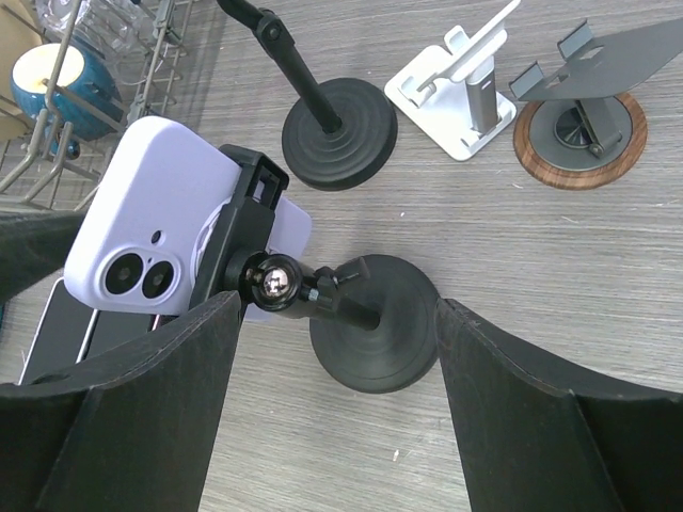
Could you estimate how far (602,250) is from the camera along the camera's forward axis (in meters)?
0.306

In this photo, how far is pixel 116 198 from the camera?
141 mm

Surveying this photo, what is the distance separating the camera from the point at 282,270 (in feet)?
0.614

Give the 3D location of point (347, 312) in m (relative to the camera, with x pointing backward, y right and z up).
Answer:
(-0.276, 0.003, -0.037)

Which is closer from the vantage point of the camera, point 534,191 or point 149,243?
point 149,243

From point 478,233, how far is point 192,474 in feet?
0.935

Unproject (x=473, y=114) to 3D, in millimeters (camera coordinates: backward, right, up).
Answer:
(-316, 99, 107)

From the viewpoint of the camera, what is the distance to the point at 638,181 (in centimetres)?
30.8

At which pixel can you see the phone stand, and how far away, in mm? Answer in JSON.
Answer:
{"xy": [374, 325], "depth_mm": 323}

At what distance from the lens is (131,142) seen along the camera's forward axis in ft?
0.467

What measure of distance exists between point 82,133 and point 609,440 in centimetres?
47.2

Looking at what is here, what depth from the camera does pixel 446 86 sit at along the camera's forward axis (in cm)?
36.6

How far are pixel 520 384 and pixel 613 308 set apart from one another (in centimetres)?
26.9

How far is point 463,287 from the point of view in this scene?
1.087ft

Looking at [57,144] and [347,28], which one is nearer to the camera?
[57,144]

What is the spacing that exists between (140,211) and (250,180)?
5.2 centimetres

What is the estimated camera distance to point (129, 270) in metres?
0.153

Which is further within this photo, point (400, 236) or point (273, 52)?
point (400, 236)
